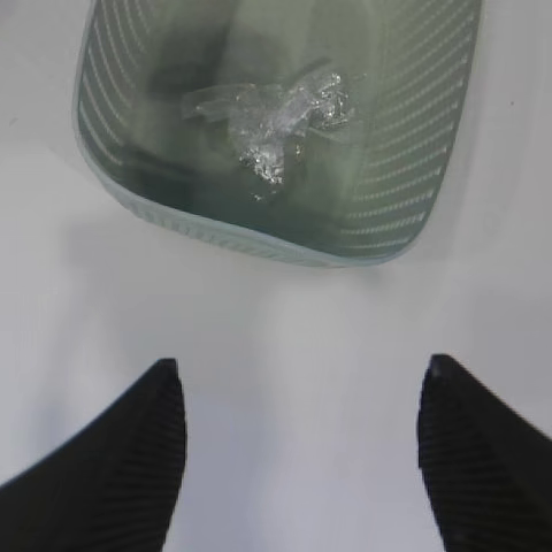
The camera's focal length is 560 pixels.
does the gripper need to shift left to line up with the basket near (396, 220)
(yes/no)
no
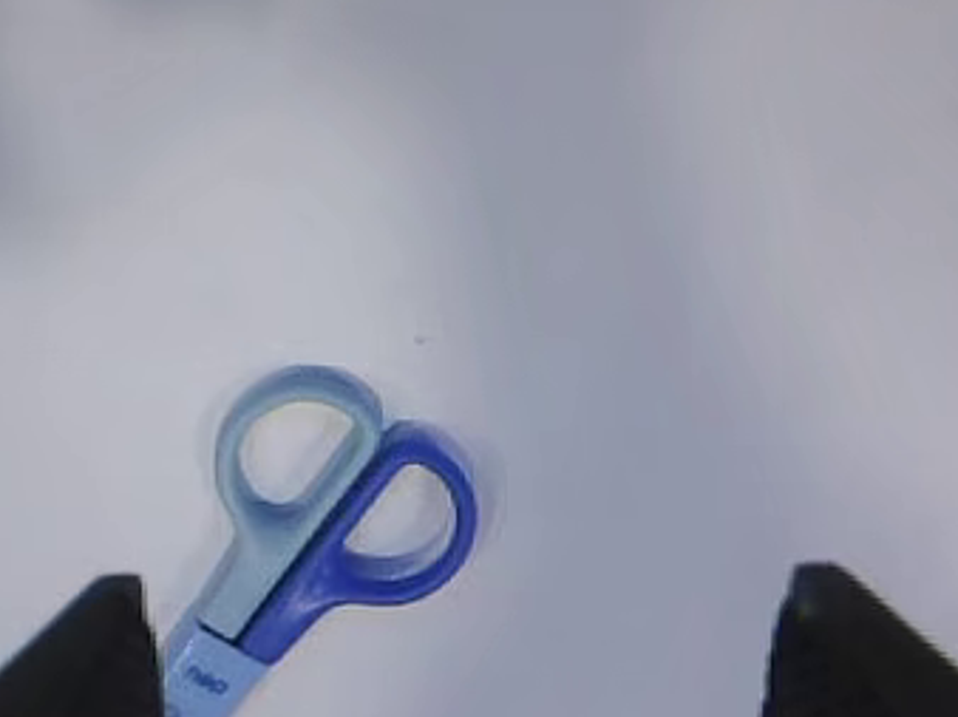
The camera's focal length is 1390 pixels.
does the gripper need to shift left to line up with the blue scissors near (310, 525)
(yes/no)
yes
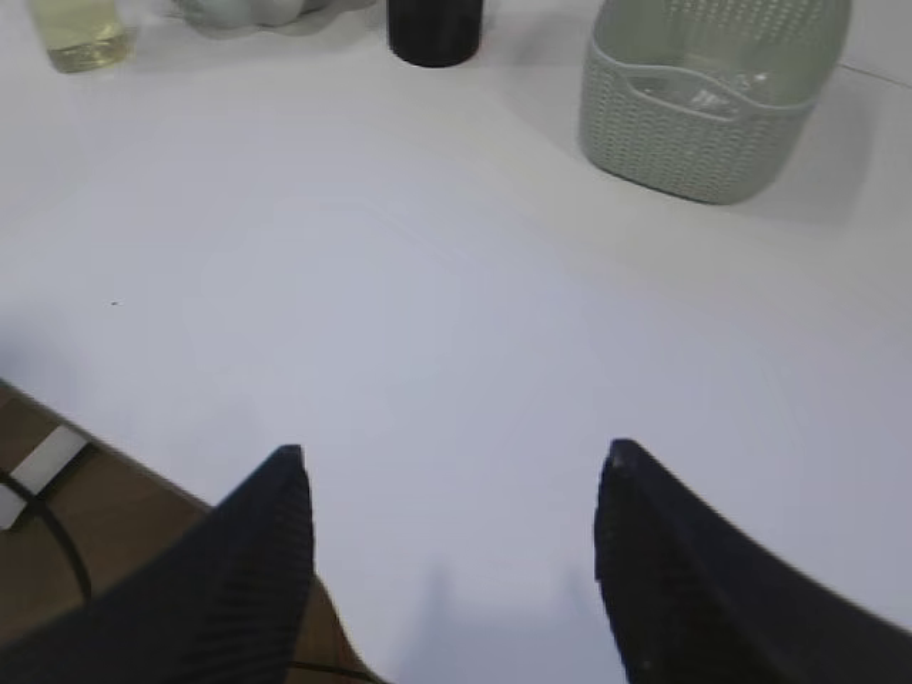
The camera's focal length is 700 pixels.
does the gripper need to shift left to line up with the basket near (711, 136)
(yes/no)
no
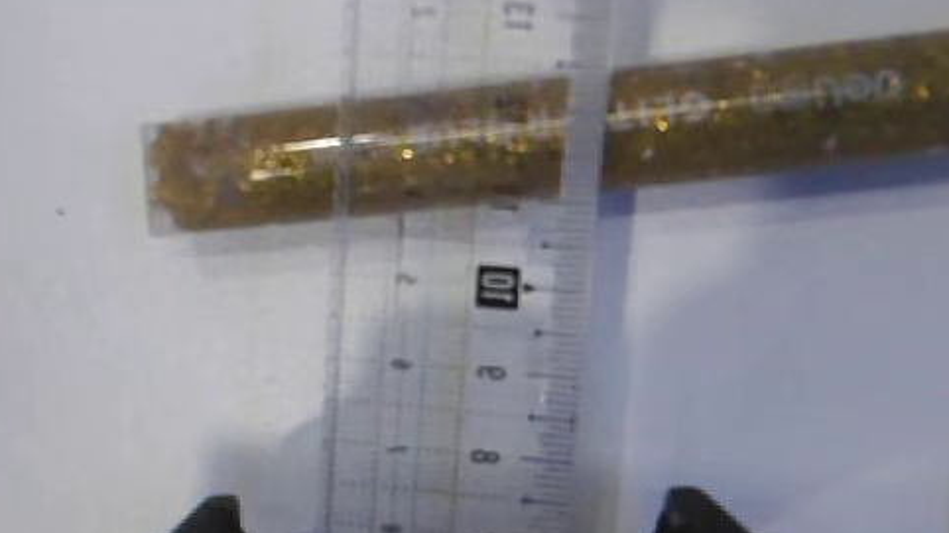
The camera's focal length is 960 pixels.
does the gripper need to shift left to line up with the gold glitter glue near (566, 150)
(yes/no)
no
